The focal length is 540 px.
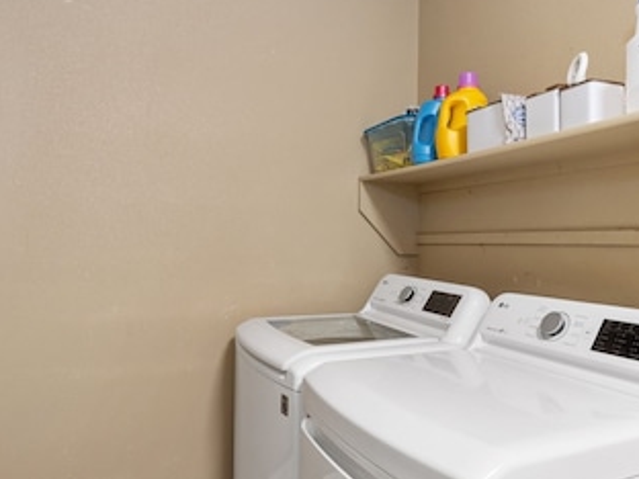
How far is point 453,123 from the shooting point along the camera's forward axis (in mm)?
1735

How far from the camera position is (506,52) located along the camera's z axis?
1852 mm

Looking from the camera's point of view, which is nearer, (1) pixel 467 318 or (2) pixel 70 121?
(1) pixel 467 318

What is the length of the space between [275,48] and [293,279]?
0.92m

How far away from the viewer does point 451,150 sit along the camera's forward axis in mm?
1722

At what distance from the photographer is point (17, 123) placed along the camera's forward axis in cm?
189

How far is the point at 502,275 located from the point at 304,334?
72 centimetres

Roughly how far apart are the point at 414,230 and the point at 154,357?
46.4 inches

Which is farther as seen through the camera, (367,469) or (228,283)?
(228,283)

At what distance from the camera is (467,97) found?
1718 millimetres

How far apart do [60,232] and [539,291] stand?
159 centimetres

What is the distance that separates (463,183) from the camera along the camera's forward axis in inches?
80.9

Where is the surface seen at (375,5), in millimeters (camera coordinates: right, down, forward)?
(262, -1018, 2352)

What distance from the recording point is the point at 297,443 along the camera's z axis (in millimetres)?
1239

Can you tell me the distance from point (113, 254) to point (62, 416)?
562 millimetres

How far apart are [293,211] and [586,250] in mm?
1137

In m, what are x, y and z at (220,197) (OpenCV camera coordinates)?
(-0.36, -0.16, 2.12)

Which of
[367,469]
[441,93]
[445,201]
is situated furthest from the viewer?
[445,201]

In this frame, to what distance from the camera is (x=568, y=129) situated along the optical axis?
120cm

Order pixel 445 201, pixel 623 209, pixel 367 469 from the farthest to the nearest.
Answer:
1. pixel 445 201
2. pixel 623 209
3. pixel 367 469

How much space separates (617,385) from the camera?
1038 mm

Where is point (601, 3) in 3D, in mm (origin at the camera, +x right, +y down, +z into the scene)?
(819, -682, 1475)

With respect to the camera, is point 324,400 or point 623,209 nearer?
point 324,400
